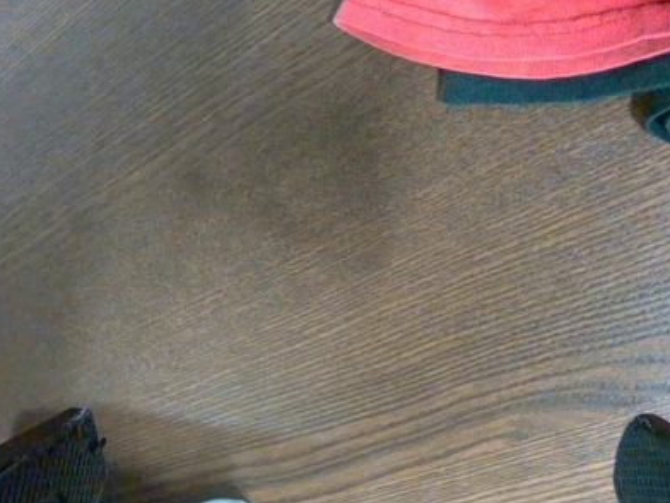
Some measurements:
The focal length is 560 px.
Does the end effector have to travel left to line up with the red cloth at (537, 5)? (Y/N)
N

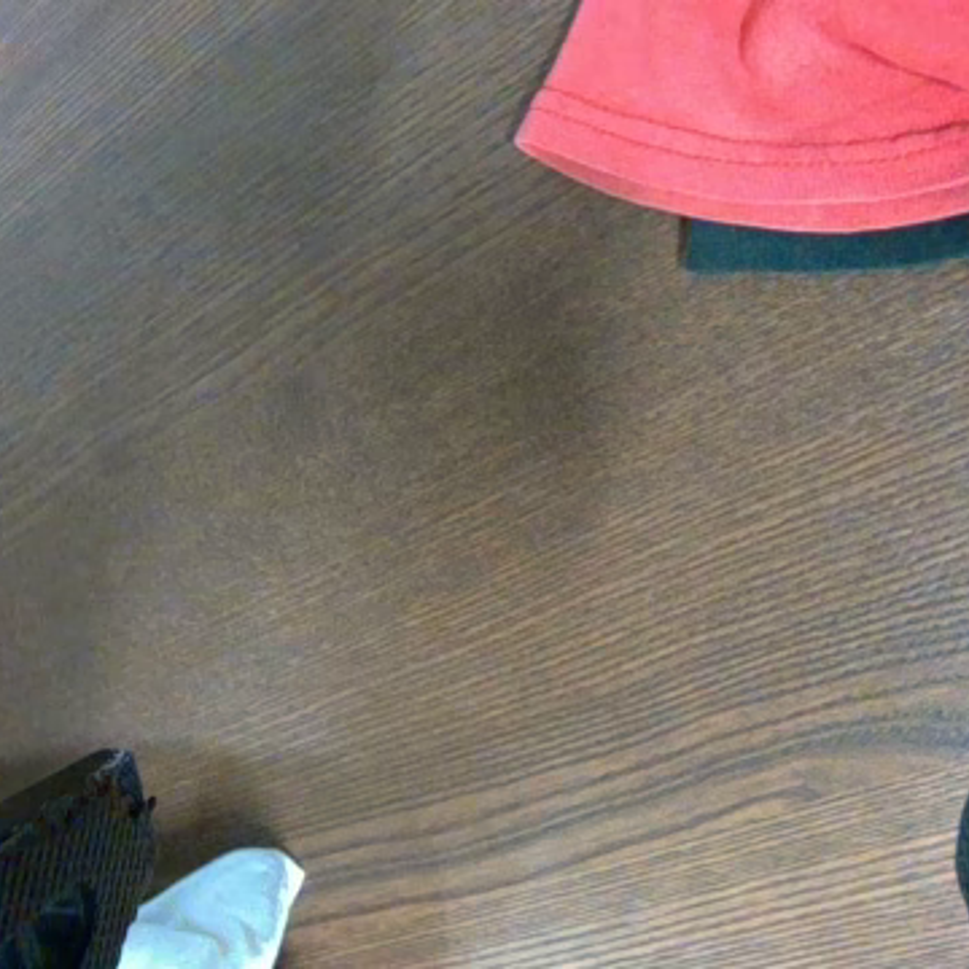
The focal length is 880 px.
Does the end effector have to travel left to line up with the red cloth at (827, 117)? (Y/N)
N

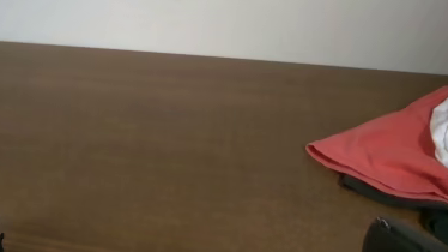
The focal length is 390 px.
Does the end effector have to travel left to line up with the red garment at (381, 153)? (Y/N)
N

